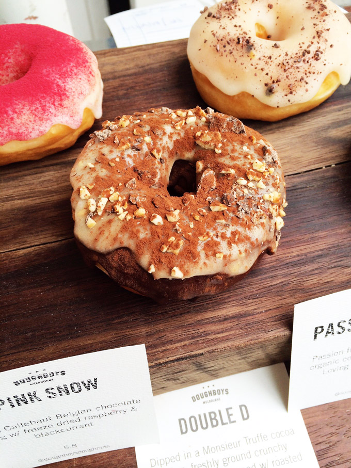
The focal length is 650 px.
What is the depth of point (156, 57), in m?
0.420
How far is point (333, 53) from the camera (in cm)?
34.8
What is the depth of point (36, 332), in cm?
29.1
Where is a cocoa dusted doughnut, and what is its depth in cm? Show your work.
Position in the image: (177, 201)
Edges: (72, 206), (284, 196)
Size in pixels = √((284 − 72)² + (206 − 196)²) = 212 px
Physical size ≈ 9.3 cm
Distance = focal length × physical size / size in pixels = 650 × 9.3 / 212 = 28.5 cm
